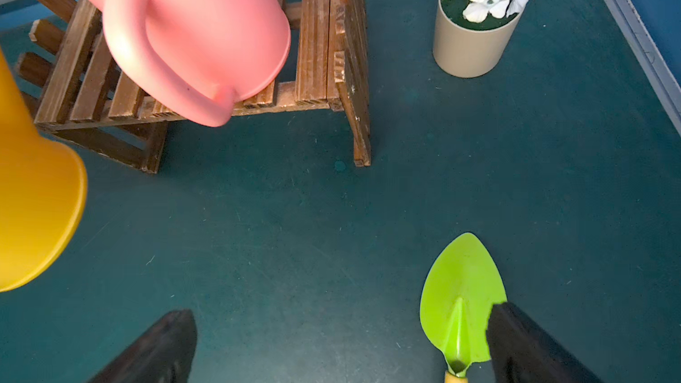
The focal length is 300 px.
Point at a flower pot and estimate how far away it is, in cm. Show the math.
Location: (468, 51)
Edges: (435, 18), (502, 51)
Apparent size = √((502 − 435)² + (51 − 18)²) = 75 px
Real size ≈ 8.0 cm
Depth = focal length × real size ÷ apparent size = 300 × 8.0 ÷ 75 = 32.0 cm
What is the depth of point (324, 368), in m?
0.298
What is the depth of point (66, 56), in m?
0.300
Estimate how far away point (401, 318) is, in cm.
29.9
